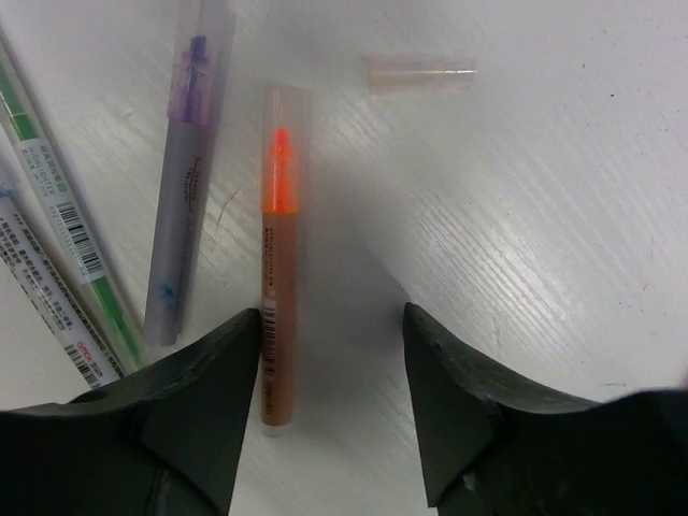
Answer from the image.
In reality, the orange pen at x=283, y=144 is eleven millimetres wide.
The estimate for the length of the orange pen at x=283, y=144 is one hundred fifteen millimetres.
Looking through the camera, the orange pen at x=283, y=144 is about one hundred thirty-six millimetres away.
